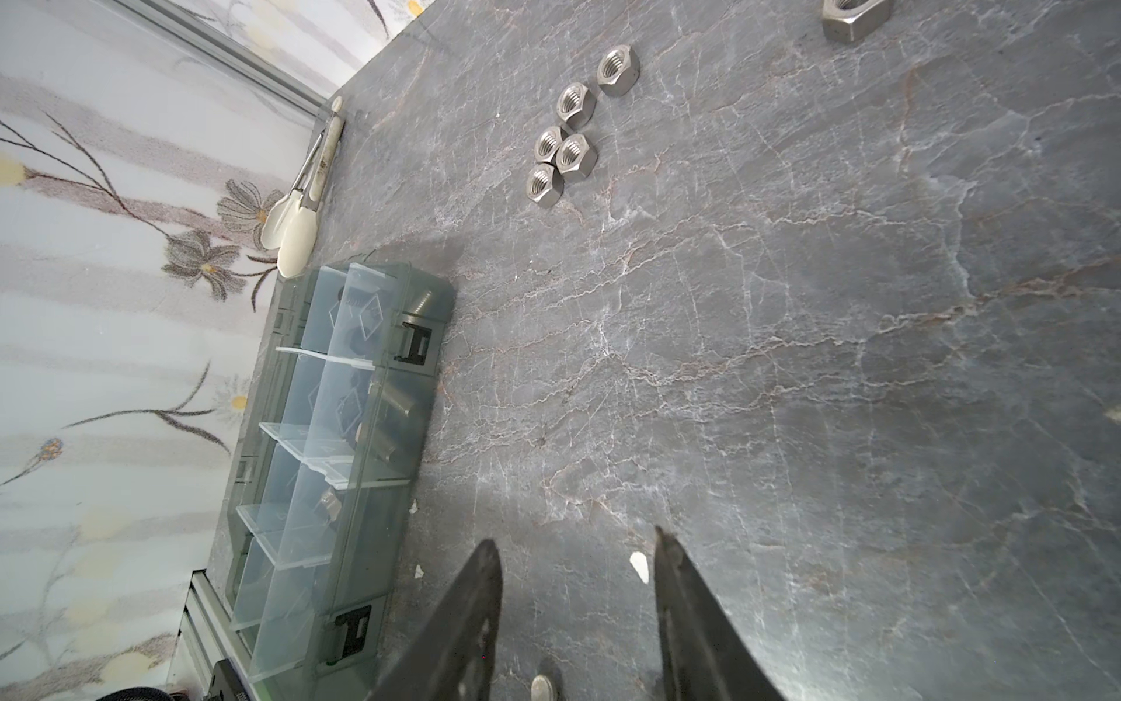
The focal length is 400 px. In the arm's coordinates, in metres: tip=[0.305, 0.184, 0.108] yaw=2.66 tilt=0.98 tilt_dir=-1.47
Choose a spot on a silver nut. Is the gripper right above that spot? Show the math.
Silver nut: pixel (578, 98)
Where the gripper would land: (717, 520)
Offset right in the image ~ -0.058 m
Offset up in the image ~ 0.237 m
Image right, in the arm's axes = (cos(yaw), sin(yaw)) = (cos(2.66), sin(2.66)) = (-0.886, 0.463)
Image up, in the arm's axes = (-sin(yaw), cos(yaw)) = (-0.463, -0.886)
Move = offset right * image right + offset up * image up = -0.058 * (-0.886, 0.463) + 0.237 * (-0.463, -0.886) = (-0.058, -0.237) m
Goal = tip + move = (0.305, 0.184) + (-0.058, -0.237) = (0.247, -0.053) m
Length of the move = sqrt((-0.058)**2 + (-0.237)**2) = 0.244 m
Lined up (within 0.02 m)? 0.244 >= 0.02, so no
